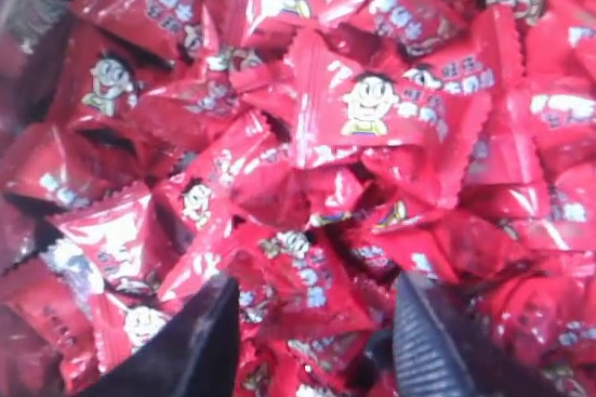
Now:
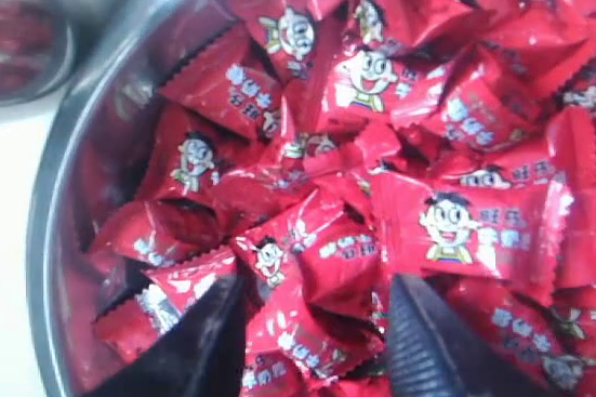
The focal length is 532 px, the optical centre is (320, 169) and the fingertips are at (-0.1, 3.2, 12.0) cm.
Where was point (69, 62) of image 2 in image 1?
out of view
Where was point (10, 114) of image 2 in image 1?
out of view
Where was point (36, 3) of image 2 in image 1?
out of view
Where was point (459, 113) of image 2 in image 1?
[387, 2]
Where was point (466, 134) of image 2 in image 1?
[396, 27]
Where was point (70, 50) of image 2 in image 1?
out of view
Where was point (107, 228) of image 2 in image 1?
[9, 162]
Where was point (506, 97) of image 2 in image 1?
out of view
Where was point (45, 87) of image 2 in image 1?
out of view
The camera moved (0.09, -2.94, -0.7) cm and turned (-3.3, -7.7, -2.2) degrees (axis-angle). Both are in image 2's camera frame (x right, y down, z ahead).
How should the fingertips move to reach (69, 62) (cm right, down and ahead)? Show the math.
Same point in image 1: out of view, so can't triangulate
Depth by eye ≈ 13.4 cm
Right of the camera = (x − centre x) × depth ÷ focal length = (69 − 320) × 13.4 ÷ 532 = -6.3 cm
Down from the camera = (y − centre y) × depth ÷ focal length = (62 − 169) × 13.4 ÷ 532 = -2.7 cm
From the fingertips = (right, down, depth) − fingertips = (-6.3, -2.7, 13.4) − (-0.1, 3.2, 12.0) = (-6.2, -5.9, 1.4) cm
Between the fingers? no
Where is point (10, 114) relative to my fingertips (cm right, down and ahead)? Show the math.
Same point in image 1: out of view, so can't triangulate
Depth by eye ≈ 13.6 cm
Right of the camera = (x − centre x) × depth ÷ focal length = (10 − 320) × 13.6 ÷ 532 = -7.9 cm
Down from the camera = (y − centre y) × depth ÷ focal length = (114 − 169) × 13.6 ÷ 532 = -1.4 cm
From the fingertips = (right, down, depth) − fingertips = (-7.9, -1.4, 13.6) − (-0.1, 3.2, 12.0) = (-7.8, -4.6, 1.6) cm
Between the fingers? no
